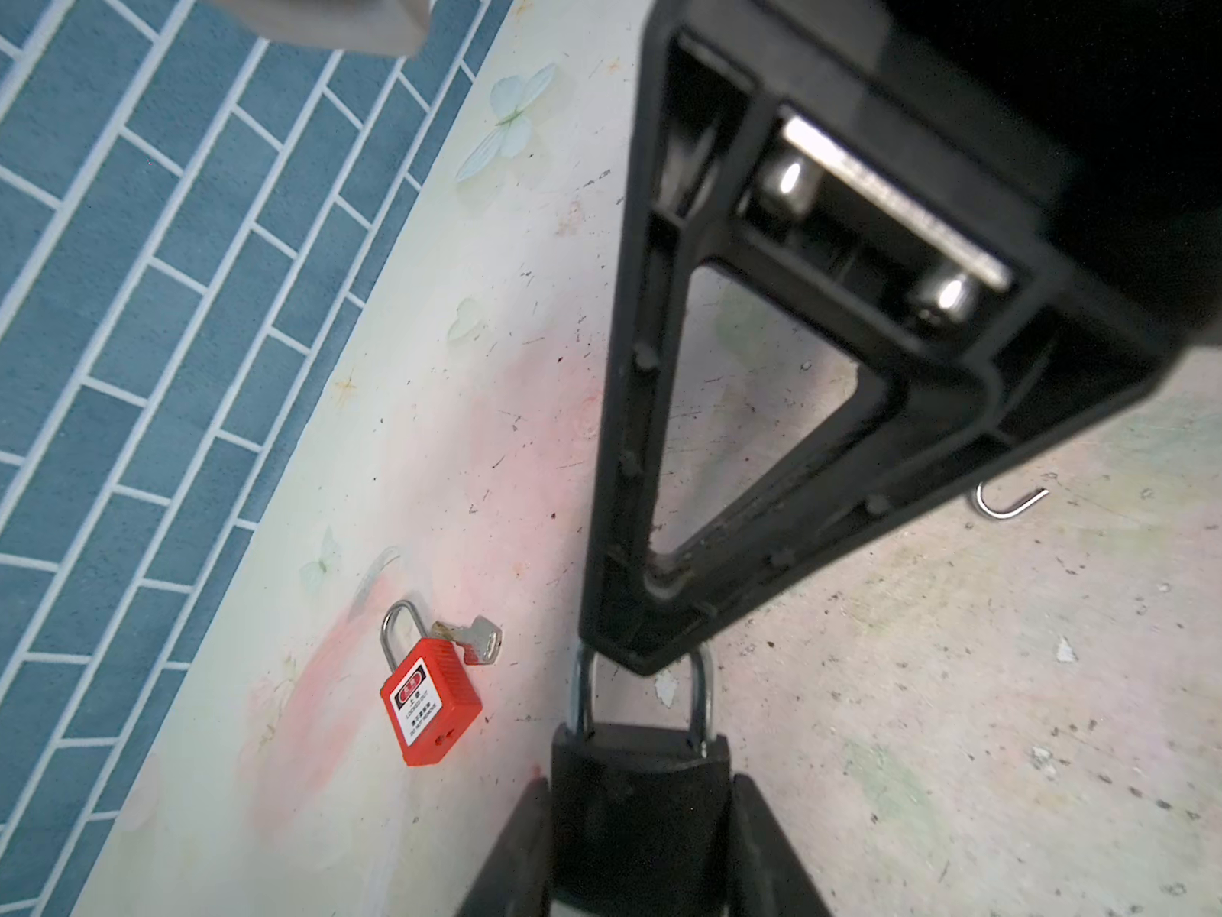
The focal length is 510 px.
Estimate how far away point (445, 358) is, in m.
0.375
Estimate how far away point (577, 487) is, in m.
0.276
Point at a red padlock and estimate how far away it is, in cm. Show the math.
Location: (429, 695)
Endpoints: (380, 694), (462, 665)
Size in the image = √((462 − 380)² + (694 − 665)²) = 87 px
Physical size ≈ 4.6 cm
Depth = focal length × physical size / size in the image = 510 × 4.6 / 87 = 27.0 cm
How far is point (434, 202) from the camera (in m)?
0.456
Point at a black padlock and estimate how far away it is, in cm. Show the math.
Location: (638, 781)
Endpoints: (550, 780), (729, 781)
Size in the image = √((729 − 550)² + (781 − 780)²) = 179 px
Physical size ≈ 3.1 cm
Depth = focal length × physical size / size in the image = 510 × 3.1 / 179 = 8.8 cm
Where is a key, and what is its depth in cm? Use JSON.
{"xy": [480, 638], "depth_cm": 27.6}
